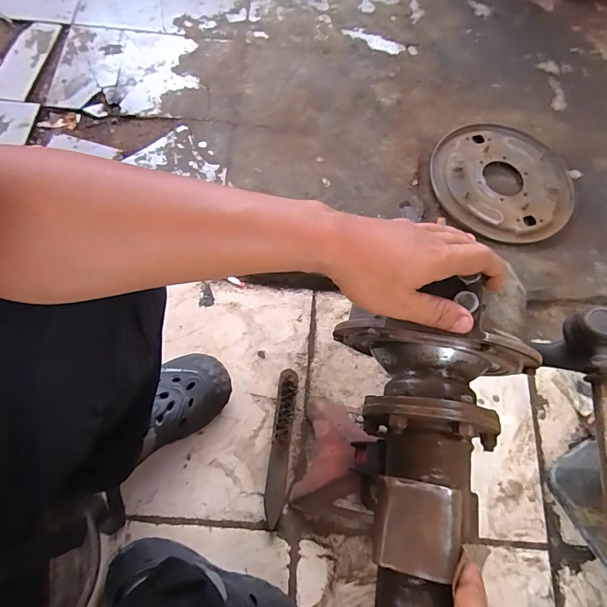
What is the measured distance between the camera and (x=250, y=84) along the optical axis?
879mm

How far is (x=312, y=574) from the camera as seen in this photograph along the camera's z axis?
58.9 centimetres

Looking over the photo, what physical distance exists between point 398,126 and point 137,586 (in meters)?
0.92

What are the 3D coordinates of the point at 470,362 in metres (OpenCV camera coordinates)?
(0.155, 0.055, 0.371)

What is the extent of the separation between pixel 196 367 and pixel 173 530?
23.8 cm

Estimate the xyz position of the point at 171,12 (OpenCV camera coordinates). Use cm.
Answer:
(-29.9, -65.7, 90.0)

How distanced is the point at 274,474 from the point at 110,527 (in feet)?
0.78

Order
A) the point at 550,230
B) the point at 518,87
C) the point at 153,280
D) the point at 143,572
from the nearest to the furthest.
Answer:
the point at 153,280, the point at 143,572, the point at 550,230, the point at 518,87

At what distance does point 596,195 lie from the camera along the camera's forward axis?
83.7 cm

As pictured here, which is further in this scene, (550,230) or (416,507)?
(550,230)

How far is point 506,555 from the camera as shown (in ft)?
2.04

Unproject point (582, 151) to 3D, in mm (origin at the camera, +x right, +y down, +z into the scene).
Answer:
(608, -333, 871)

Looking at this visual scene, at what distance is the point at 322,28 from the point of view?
0.94 metres

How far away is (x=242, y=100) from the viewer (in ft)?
2.83

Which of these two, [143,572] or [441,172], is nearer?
[143,572]

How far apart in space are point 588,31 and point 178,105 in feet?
3.31

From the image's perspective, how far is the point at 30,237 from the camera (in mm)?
210

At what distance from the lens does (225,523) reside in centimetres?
59.9

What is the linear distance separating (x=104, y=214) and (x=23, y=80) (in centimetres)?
82.8

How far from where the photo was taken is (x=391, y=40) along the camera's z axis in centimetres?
94.8

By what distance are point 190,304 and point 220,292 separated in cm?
5.8

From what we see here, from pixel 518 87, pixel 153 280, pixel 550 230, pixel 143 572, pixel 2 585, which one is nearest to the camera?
pixel 153 280

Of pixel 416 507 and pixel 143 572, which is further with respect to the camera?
pixel 143 572
